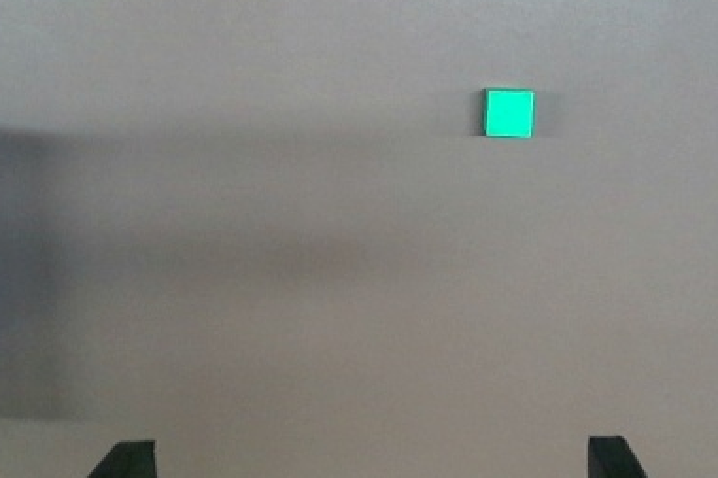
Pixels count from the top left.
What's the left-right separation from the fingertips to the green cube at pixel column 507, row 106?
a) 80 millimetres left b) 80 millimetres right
b

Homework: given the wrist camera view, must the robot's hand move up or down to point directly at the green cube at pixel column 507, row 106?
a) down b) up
b

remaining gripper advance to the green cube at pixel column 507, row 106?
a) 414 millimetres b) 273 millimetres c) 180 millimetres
a

